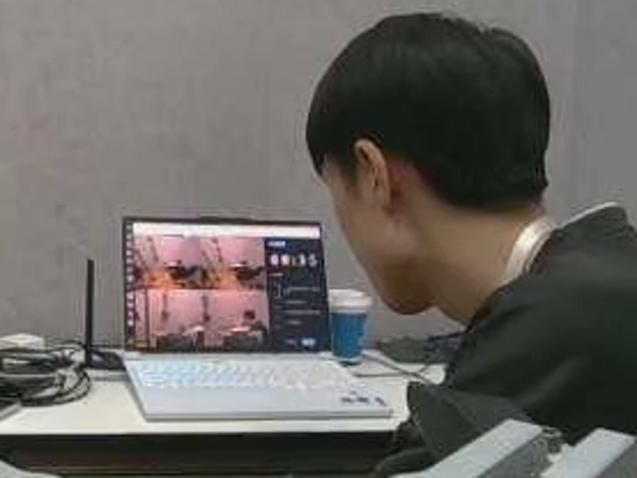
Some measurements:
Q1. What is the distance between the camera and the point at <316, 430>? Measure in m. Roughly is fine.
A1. Approx. 1.23 metres

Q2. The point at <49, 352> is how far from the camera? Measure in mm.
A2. Approx. 1452 millimetres

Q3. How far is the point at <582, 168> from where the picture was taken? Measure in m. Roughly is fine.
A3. Approx. 1.89 metres

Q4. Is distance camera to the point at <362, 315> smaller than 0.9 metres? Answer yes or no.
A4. No

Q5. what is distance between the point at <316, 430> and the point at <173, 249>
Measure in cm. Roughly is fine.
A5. Approx. 43 centimetres

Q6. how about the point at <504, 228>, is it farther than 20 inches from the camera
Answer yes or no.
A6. Yes

